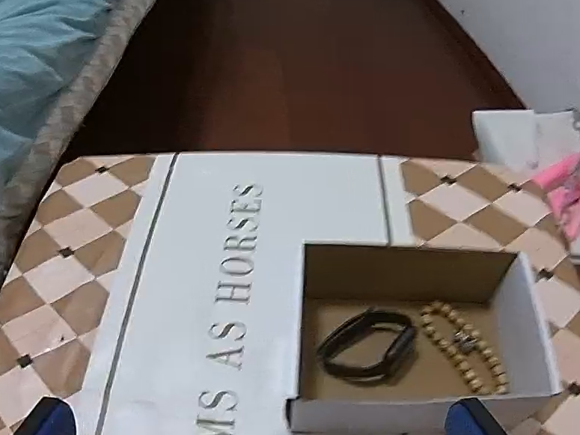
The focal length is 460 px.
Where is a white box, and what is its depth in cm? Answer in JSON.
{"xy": [488, 288], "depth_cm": 35.0}
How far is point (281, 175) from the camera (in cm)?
47.5
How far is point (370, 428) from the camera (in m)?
0.298
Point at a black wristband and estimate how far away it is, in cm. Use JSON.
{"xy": [367, 322], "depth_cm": 35.1}
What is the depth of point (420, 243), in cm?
41.3
